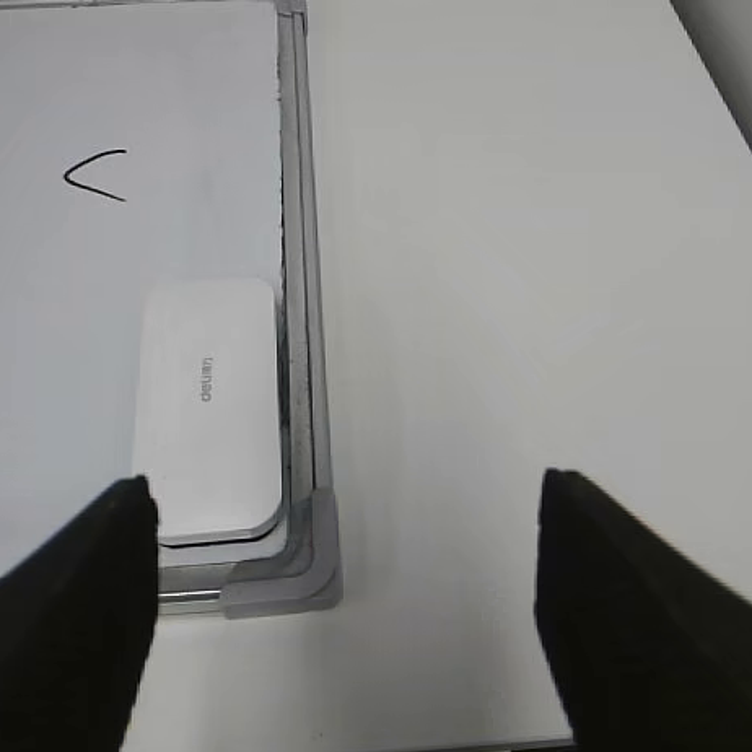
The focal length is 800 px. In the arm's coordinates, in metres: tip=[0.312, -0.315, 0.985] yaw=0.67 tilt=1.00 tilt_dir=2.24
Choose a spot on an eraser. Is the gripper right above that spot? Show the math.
Eraser: pixel (210, 407)
Spot straight below the gripper: (336, 739)
Gap right in the image ≈ -0.054 m
Gap up in the image ≈ 0.128 m
Image right, in the arm's axes = (cos(yaw), sin(yaw)) = (cos(0.67), sin(0.67)) = (0.784, 0.621)
Image up, in the arm's axes = (-sin(yaw), cos(yaw)) = (-0.621, 0.784)
Move = gap right * image right + gap up * image up = -0.054 * (0.784, 0.621) + 0.128 * (-0.621, 0.784) = (-0.122, 0.067) m
New position = tip + move = (0.312, -0.315) + (-0.122, 0.067) = (0.190, -0.248) m
Length of the move = sqrt((-0.122)^2 + 0.067^2) = 0.139 m
Lined up (within 0.02 m)? 0.139 >= 0.02, so no
